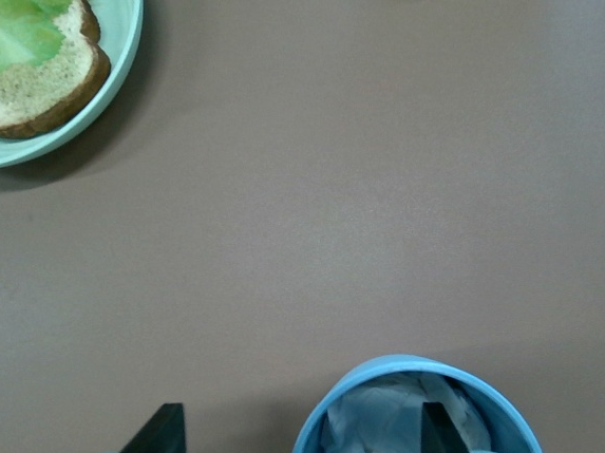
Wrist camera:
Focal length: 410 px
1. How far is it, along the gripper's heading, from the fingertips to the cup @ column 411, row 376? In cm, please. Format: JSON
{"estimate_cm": 1.4}
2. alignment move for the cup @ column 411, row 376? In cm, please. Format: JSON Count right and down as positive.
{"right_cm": 4.6, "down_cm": -1.0}
